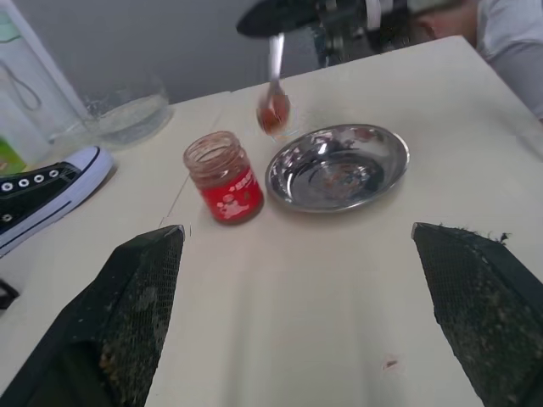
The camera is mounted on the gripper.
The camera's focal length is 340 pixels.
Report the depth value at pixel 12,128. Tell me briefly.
It's roughly 55.0cm from the lens.

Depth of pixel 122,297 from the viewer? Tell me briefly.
The camera is 6.2cm from pixel 122,297.

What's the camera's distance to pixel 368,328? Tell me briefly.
21.7cm from the camera.

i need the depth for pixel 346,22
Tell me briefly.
That's 24.6cm.

